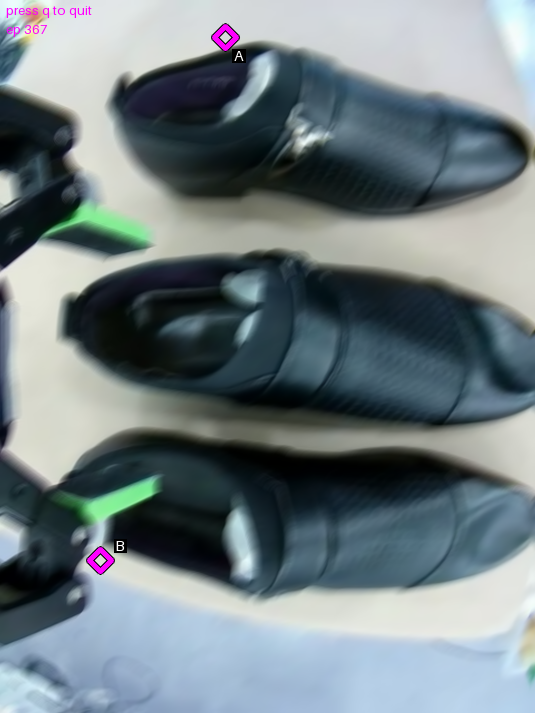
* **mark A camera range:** 30.2 centimetres
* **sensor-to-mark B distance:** 28.1 centimetres
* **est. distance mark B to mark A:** 48.0 centimetres
